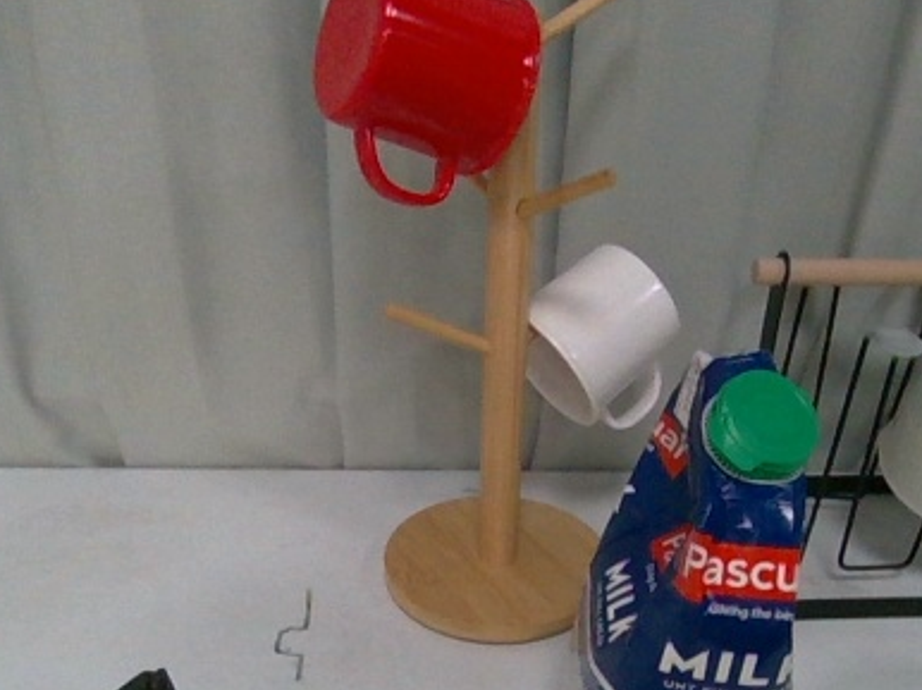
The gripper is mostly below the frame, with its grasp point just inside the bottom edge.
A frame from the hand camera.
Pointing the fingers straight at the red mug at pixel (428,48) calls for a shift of 2.1 cm to the left and 3.2 cm up.
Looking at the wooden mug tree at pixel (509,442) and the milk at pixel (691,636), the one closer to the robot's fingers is the milk.
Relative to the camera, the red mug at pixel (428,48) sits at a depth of 35.3 cm.
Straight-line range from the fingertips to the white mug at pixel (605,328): 37.9 cm.
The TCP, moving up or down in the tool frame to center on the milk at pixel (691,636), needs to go 11.0 cm down.
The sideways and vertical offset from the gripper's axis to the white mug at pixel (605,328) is 6.1 cm to the right and 9.9 cm down.
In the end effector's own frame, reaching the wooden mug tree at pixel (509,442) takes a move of 1.5 cm to the right, 15.7 cm down and 35.2 cm forward.
